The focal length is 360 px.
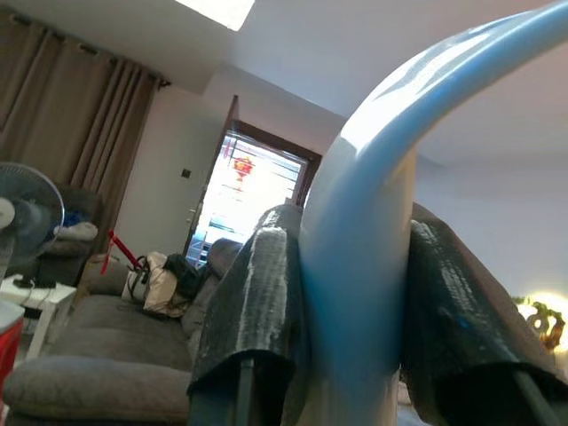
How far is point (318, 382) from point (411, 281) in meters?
0.027

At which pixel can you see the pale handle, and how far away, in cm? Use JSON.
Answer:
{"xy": [355, 265], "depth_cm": 6.4}

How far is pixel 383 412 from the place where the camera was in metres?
0.073

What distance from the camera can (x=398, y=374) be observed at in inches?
2.88

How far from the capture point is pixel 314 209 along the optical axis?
6.8cm

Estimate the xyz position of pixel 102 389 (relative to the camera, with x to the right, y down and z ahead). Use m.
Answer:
(-0.451, 0.452, 0.890)

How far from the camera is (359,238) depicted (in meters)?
0.063

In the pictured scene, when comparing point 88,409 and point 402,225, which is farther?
point 88,409

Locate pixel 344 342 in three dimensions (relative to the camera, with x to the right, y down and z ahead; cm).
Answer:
(1.1, 2.5, 6.7)

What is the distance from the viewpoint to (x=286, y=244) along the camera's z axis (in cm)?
6.8

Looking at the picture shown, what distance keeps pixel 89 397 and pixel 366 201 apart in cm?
104.6

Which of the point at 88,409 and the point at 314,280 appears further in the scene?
the point at 88,409

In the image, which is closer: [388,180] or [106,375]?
[388,180]

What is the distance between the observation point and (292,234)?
72 millimetres

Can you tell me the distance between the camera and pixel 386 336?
68 mm

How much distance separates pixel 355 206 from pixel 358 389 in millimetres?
36

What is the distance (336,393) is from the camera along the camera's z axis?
0.069 metres
